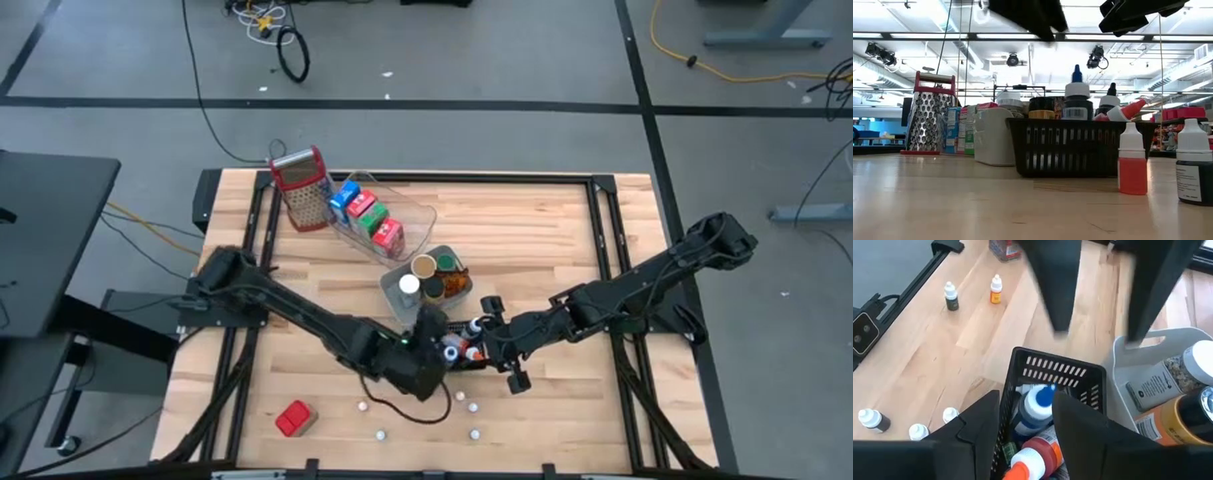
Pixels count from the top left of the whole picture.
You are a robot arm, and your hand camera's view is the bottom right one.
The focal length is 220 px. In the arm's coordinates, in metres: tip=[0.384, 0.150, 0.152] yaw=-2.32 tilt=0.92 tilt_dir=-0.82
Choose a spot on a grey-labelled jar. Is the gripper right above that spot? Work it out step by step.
Grey-labelled jar: at (1161, 383)
Spot straight below the gripper: (1007, 449)
Offset right in the picture ≈ 0.174 m
Offset up in the picture ≈ 0.067 m
Picture right, in the arm's axes = (cos(yaw), sin(yaw)) = (cos(-2.32), sin(-2.32)) = (-0.681, -0.732)
Picture up, in the arm's axes = (-sin(yaw), cos(yaw)) = (0.732, -0.681)
Move = offset right × picture right + offset up × picture up = 0.174 × (-0.681, -0.732) + 0.067 × (0.732, -0.681) = (-0.069, -0.173) m
New position = tip + move = (0.384, 0.150) + (-0.069, -0.173) = (0.315, -0.023) m
Length of the move = √((-0.069)² + (-0.173)²) = 0.186 m
Lined up (within 0.02 m)? 0.186 ≥ 0.02, so no
